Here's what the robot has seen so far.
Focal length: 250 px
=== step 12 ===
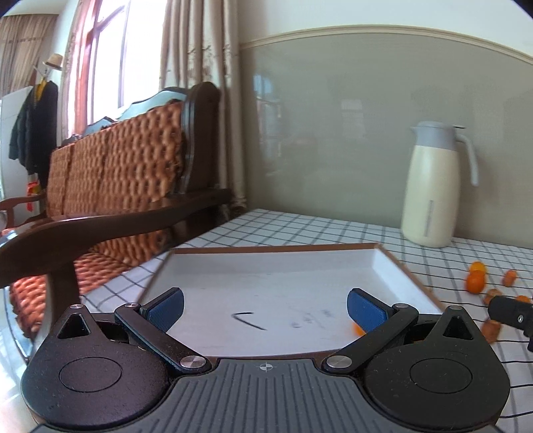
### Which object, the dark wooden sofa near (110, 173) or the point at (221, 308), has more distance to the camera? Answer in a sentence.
I think the dark wooden sofa near (110, 173).

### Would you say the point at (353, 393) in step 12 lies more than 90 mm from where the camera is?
No.

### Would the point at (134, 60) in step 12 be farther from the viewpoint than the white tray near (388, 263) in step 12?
Yes.

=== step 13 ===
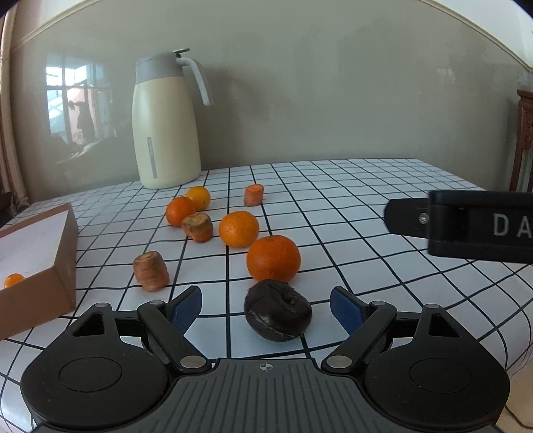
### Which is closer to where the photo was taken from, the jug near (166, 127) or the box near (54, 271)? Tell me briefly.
Should be the box.

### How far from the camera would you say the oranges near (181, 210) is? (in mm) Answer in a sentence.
It's 288 mm away.

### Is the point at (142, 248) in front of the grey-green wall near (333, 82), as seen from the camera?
Yes.

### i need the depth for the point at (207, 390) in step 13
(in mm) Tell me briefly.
Approximately 49 mm.

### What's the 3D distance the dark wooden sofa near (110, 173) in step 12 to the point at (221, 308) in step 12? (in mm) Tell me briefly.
Approximately 817 mm.

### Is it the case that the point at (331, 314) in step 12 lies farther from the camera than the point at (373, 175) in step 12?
No.

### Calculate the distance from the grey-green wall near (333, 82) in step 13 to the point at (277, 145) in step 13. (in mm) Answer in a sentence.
I'd say 218 mm.

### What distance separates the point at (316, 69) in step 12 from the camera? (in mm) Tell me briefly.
Approximately 591 mm.

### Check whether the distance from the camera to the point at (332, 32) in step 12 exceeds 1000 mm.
No.

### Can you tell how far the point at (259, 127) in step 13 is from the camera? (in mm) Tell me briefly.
Around 555 mm.

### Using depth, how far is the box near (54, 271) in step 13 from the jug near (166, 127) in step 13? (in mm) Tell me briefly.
About 340 mm apart.

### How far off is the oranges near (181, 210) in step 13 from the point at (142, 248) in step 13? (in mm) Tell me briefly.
About 65 mm.

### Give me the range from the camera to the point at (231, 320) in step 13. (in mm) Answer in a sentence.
It's roughly 165 mm from the lens.

